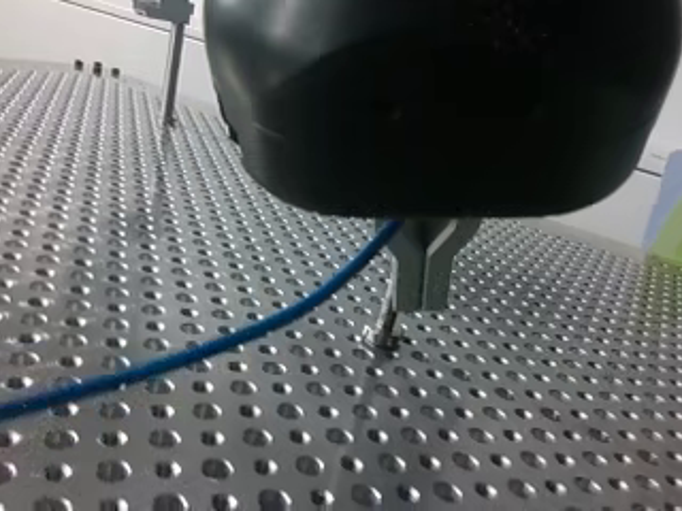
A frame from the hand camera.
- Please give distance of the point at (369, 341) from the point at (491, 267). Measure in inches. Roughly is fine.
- 7 in.
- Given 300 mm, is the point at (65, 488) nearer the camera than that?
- Yep.
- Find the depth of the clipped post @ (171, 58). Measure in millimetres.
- 603 mm.
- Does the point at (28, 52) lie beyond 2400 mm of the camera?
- Nope.
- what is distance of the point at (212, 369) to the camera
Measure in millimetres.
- 238 mm.
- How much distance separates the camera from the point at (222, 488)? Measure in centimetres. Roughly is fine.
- 18 cm.
